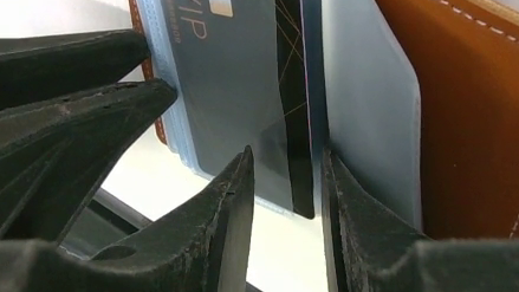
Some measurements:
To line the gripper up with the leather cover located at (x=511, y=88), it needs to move 5.2 cm right.
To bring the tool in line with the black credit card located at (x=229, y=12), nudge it left.
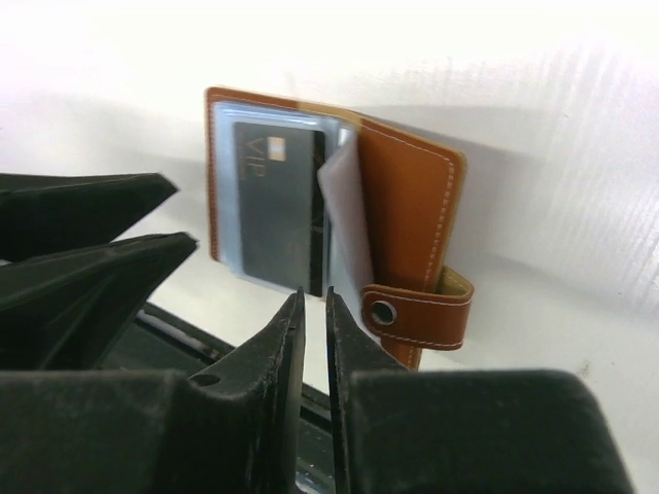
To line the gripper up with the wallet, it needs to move 3.9 cm right.
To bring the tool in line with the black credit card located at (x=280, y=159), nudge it left.
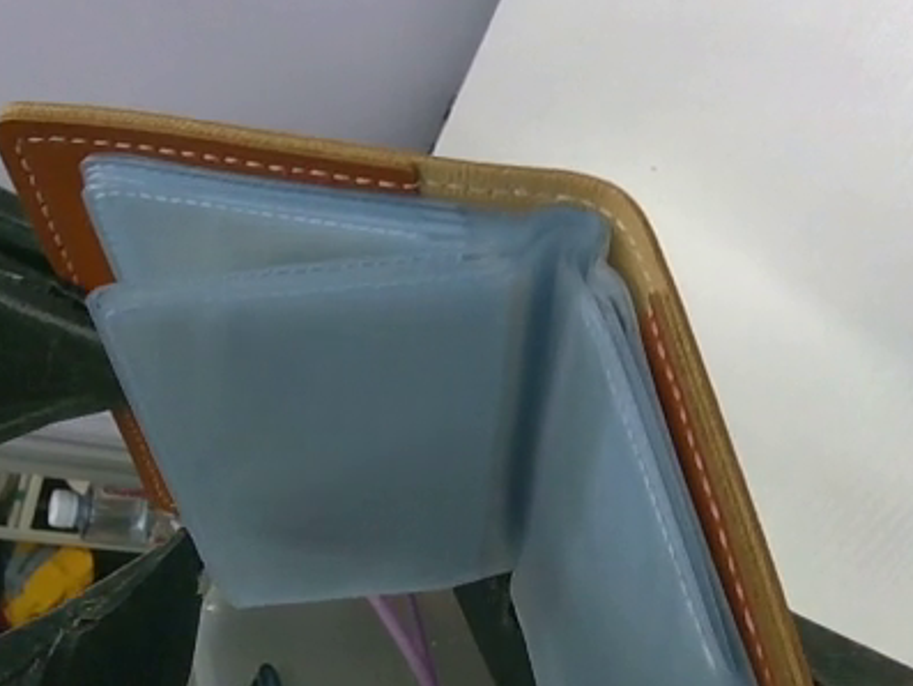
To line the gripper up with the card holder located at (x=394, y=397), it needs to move 0.3 cm left.
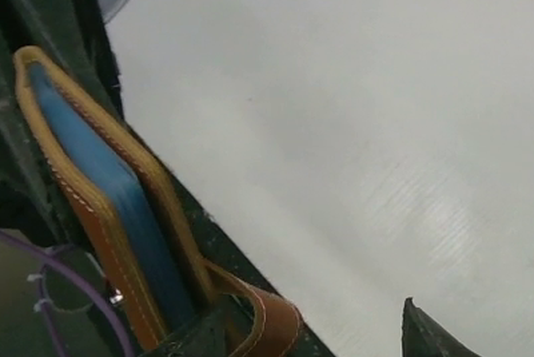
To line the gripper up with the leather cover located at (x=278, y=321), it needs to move 1.0 cm left.
